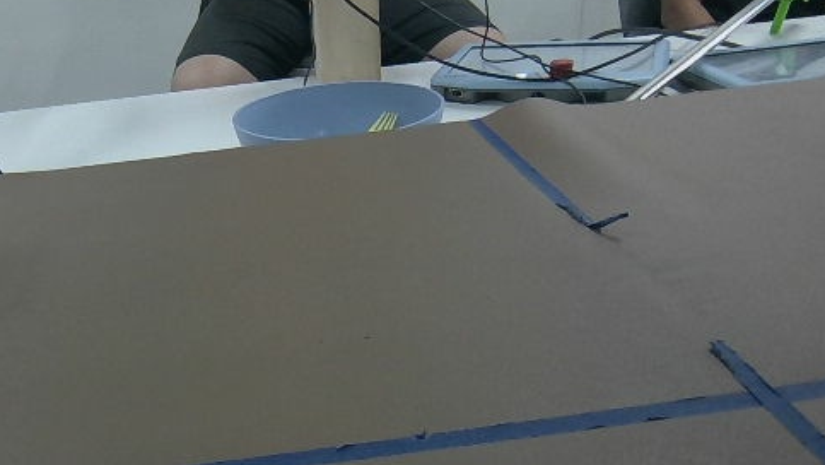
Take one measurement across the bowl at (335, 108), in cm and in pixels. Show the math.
Physical size ≈ 19.9 cm
Edge pixels: (232, 121), (441, 97)
Apparent size = sqrt((441 - 232)^2 + (121 - 97)^2) = 210 px
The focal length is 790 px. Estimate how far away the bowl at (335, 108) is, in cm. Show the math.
Depth = focal length * physical size / apparent size = 790 * 19.9 / 210 = 74.9 cm
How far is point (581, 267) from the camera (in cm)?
41.4
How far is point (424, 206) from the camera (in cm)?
50.4
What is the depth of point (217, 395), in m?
0.344
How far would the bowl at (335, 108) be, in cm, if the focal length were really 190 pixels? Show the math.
Depth = focal length * physical size / apparent size = 190 * 19.9 / 210 = 18.0 cm
